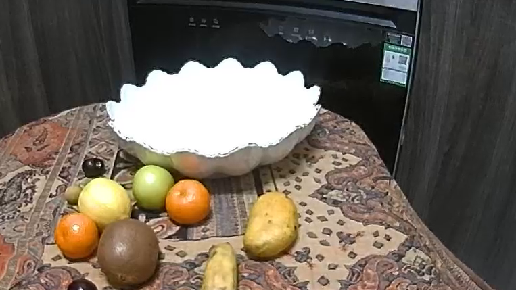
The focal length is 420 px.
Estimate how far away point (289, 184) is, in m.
0.494
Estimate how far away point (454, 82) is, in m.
0.572
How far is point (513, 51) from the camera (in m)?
0.493
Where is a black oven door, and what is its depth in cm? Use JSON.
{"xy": [272, 47], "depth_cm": 70.9}
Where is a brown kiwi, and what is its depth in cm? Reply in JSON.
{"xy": [128, 254], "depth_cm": 35.3}
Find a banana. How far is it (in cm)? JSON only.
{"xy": [220, 282], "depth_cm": 34.1}
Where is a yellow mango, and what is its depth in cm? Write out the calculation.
Position in the image: (270, 225)
Opposite edges: (247, 220), (298, 231)
Span in the image = sqrt((298 - 247)**2 + (231 - 220)**2) = 52 px
Real span ~ 5.0 cm
Distance from the camera = focal length * real span / span in the image = 420 * 5.0 / 52 = 40.4 cm
